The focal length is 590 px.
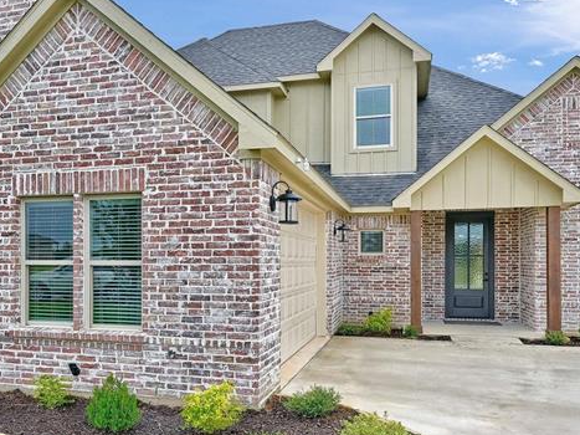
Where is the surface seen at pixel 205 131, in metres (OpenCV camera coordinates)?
(-1.00, -0.98, 6.86)

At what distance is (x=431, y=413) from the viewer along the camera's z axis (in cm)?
707

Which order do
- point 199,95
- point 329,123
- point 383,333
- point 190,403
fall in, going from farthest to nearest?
point 329,123 → point 383,333 → point 199,95 → point 190,403

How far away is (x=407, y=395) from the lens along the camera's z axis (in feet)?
25.8

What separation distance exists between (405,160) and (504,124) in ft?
7.52

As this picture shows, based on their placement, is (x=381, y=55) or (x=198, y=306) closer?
(x=198, y=306)

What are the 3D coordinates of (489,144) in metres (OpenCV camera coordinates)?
(4.03, -1.45, 13.03)

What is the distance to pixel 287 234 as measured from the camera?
8.90 m

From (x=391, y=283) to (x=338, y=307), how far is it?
152 cm

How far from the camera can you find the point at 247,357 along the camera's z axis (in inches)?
261

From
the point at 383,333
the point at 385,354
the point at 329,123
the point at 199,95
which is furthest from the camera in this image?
the point at 329,123

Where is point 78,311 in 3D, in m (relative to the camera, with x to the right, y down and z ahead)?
(-2.67, 1.18, 7.15)

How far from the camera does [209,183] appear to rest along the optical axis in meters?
6.82

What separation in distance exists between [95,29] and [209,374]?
14.5 feet

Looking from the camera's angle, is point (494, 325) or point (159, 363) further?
point (494, 325)

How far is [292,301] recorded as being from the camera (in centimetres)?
938

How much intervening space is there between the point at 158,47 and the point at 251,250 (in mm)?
2602

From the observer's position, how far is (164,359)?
6.81 metres

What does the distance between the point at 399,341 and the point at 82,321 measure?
7.27 meters

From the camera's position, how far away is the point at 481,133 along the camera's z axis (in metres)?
12.9

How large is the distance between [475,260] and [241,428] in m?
10.8

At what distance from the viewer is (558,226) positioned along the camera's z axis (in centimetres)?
1308

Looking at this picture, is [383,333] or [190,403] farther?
[383,333]
